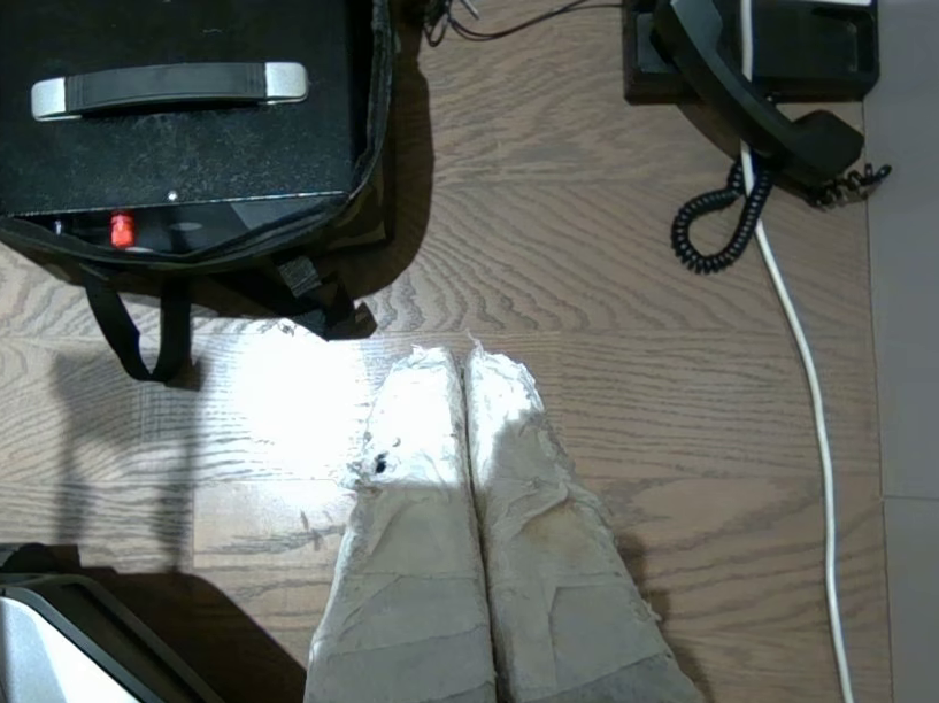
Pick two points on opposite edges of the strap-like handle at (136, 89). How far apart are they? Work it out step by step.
Actual size ≈ 19.9 cm
Edge pixels: (31, 98), (306, 77)
Apparent size = √((306 − 31)² + (98 − 77)²) = 276 px
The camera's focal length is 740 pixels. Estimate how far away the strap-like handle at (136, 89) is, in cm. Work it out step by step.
Distance = focal length × actual size / apparent size = 740 × 19.9 / 276 = 53.4 cm
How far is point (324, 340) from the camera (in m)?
0.67
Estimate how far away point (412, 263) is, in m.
0.67
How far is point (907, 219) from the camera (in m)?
0.61
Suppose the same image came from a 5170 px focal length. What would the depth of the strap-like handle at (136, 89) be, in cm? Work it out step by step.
Distance = focal length × actual size / apparent size = 5170 × 19.9 / 276 = 372.8 cm
